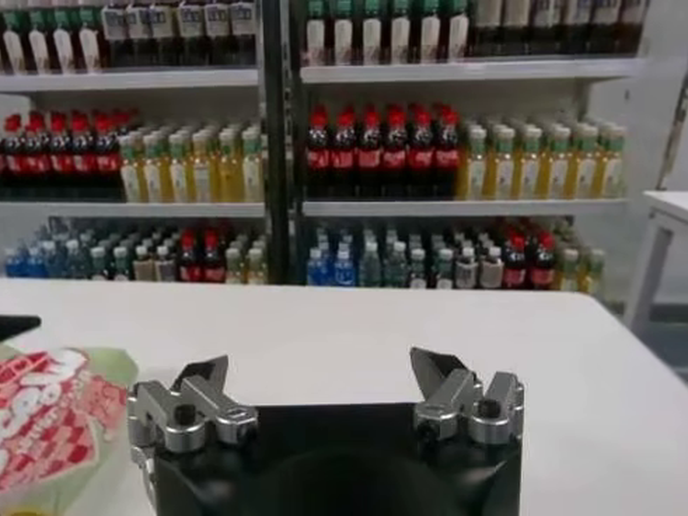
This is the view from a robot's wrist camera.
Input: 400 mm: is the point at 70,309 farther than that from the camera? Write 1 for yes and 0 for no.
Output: 1
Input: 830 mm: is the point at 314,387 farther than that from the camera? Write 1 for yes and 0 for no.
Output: 0
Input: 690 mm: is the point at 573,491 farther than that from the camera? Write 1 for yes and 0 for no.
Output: 0
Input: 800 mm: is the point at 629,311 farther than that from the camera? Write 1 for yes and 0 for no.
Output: 1
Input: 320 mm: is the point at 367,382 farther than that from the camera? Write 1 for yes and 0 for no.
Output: 1
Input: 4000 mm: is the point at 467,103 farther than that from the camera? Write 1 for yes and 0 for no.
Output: 0
